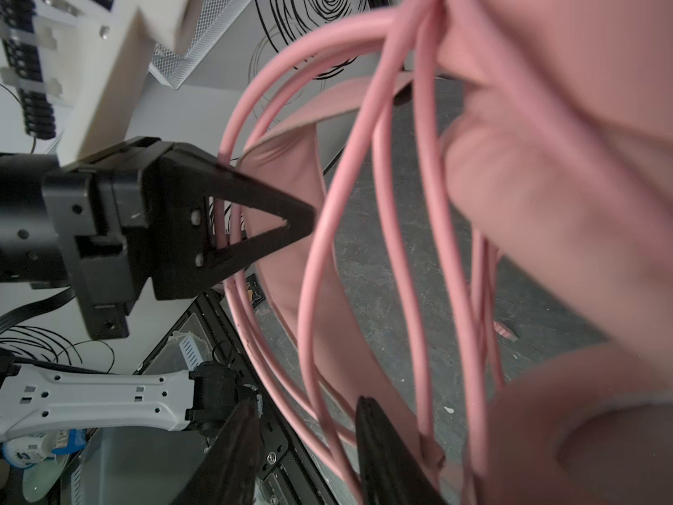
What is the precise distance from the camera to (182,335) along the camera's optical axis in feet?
2.069

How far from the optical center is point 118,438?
1.917 ft

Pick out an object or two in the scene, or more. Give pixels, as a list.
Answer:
- pink cable [304, 323]

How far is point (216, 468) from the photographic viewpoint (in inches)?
2.42

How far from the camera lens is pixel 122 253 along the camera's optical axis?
3.73 inches

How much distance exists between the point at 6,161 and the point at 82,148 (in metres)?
0.045

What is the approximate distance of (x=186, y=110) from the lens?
0.497m

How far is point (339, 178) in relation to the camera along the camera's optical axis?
0.071m

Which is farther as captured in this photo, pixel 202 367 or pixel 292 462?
pixel 292 462

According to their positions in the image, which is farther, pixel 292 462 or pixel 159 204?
pixel 292 462

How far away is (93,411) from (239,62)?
0.570 metres

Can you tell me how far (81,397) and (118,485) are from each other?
1.378 feet

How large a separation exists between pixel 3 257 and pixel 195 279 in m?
0.078

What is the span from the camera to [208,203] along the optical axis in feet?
0.432

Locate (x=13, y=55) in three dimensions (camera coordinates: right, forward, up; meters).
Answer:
(-0.123, 0.093, 0.070)

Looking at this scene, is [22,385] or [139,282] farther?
[22,385]

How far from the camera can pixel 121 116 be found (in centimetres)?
11.2

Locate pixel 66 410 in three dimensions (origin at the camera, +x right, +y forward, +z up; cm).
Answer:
(-29.0, 27.1, -15.9)
